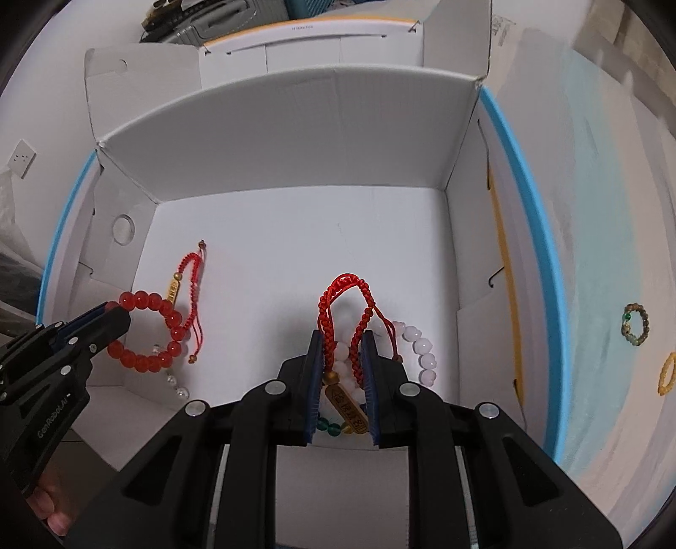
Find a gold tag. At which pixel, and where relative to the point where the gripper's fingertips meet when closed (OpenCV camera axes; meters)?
(346,408), offset (0.000, 0.050, 0.024)

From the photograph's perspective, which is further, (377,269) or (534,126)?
(534,126)

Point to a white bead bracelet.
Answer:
[416,344]

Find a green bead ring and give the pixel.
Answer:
(634, 324)

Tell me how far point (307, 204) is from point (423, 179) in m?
0.11

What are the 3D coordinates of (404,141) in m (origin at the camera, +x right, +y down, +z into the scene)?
(0.045, -0.101, 0.175)

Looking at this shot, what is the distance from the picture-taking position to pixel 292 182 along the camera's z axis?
8.97 inches

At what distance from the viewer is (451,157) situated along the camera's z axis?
0.18 m

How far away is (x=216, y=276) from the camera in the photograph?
0.21 meters

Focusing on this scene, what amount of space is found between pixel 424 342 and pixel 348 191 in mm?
145

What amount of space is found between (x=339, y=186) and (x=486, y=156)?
139mm

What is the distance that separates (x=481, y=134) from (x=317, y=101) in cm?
10.8

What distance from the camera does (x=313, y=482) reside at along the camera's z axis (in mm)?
159

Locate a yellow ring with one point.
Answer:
(668, 373)

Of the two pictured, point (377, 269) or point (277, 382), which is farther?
point (377, 269)

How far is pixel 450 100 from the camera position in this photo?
13.2 cm

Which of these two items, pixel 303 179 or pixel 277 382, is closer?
pixel 277 382

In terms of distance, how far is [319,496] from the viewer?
15.5cm

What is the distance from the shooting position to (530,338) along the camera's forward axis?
85mm

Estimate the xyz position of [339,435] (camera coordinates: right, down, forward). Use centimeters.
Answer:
(-0.4, 11.6, 16.4)

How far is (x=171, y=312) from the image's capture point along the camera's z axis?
17.4cm

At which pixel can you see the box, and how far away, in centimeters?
(295,139), 17.9 centimeters
